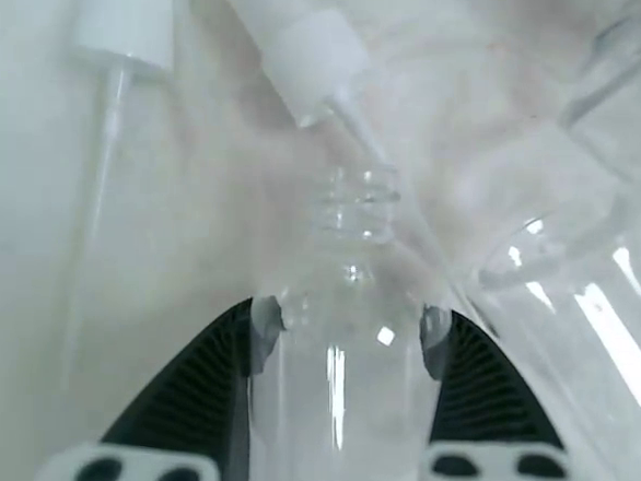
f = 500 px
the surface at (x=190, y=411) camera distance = 9.4 centimeters
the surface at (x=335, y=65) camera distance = 13.4 centimeters
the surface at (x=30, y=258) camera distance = 14.6 centimeters
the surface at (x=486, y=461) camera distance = 7.7 centimeters
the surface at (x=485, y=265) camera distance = 14.7 centimeters
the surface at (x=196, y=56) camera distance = 14.3 centimeters
